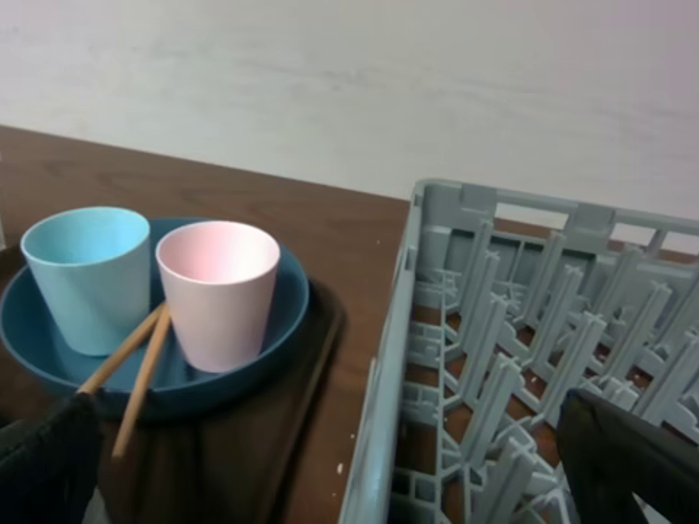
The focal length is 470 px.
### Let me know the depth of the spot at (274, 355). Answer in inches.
11.7 in

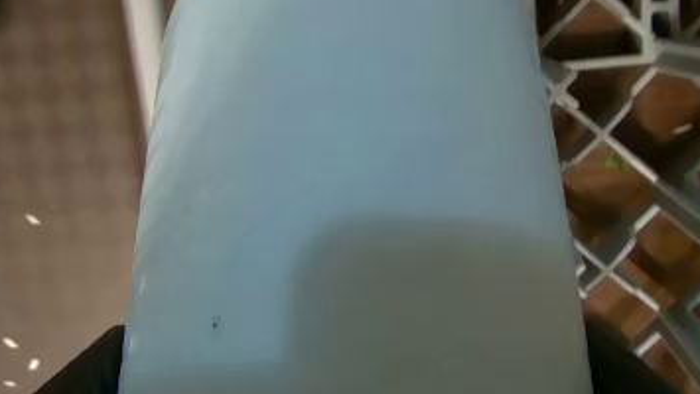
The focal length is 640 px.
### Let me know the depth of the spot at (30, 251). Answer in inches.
12.0 in

